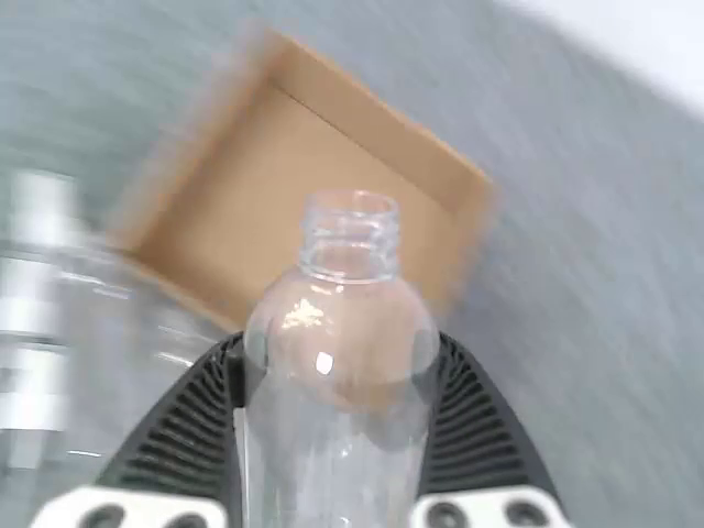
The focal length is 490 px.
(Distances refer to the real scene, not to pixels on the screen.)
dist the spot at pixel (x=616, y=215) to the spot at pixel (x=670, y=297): 7.3 cm.
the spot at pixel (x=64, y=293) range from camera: 26.8 cm.
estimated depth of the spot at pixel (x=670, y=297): 37.5 cm.
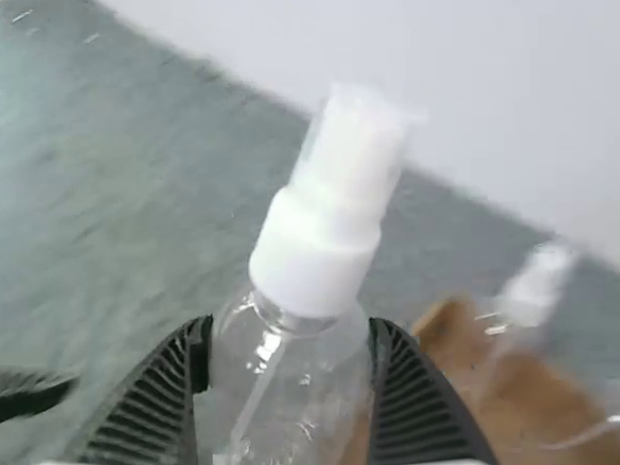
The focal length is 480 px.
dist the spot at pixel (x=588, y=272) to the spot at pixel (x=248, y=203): 30.5 cm.
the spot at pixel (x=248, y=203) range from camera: 42.3 cm.
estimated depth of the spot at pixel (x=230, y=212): 41.4 cm.
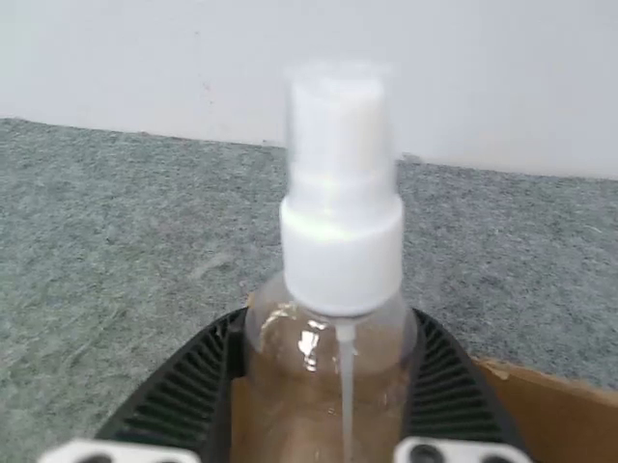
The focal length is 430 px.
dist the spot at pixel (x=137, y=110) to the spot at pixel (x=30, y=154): 8.1 cm.
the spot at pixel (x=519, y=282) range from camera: 23.1 cm.
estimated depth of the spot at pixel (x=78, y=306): 21.8 cm.
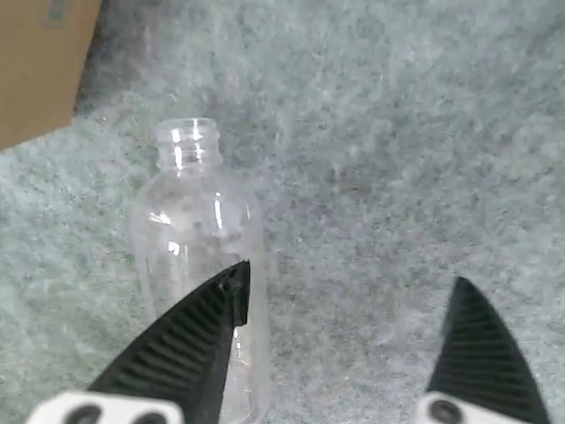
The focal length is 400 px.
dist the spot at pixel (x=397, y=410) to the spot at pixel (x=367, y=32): 16.8 cm.
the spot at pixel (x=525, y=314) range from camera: 17.0 cm.
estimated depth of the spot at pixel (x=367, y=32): 12.7 cm.
